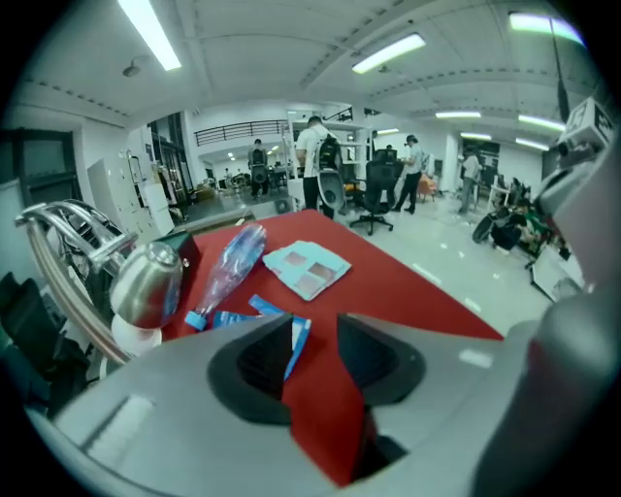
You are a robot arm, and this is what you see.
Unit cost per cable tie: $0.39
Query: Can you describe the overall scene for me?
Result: A gripper with black fingers reaches over a red tabletop holding a clear plastic bottle, a pale blue packet, some blue strips and a shiny metal object. Behind it is a large, bright indoor room with a glossy floor, office chairs and several people standing around.
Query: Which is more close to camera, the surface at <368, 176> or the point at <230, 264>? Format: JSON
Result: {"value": "point at <230, 264>"}
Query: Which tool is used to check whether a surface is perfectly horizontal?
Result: A spirit level
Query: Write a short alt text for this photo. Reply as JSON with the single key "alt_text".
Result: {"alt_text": "Wide-angle view past a gripper to a red tabletop with a plastic bottle and packets, with people standing in a bright room behind"}
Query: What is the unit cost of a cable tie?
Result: Each cable tie costs $0.39.
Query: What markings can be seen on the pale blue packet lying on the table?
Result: It has a few darker, roughly square patches on its pale blue surface.
